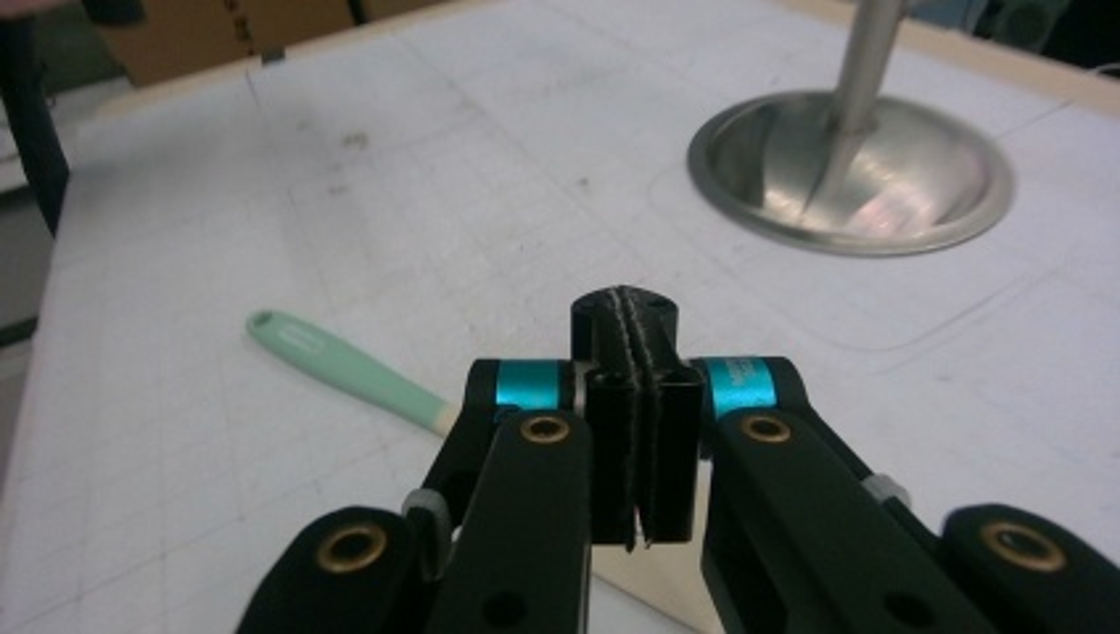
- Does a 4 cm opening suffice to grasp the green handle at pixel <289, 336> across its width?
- yep
